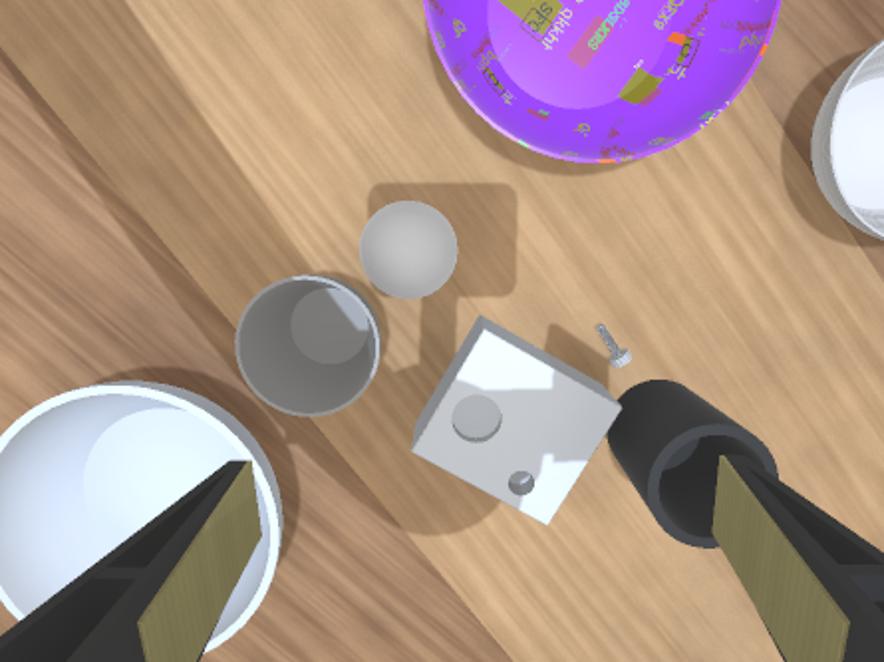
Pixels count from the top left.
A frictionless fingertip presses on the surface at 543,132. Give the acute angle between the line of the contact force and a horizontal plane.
35°.
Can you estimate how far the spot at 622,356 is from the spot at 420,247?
10 cm.
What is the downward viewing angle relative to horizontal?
79°.
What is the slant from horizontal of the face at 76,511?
46°.
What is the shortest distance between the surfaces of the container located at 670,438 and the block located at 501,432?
1 cm.
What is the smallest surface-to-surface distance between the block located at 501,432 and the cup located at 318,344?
3 cm.
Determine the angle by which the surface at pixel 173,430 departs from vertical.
90°.
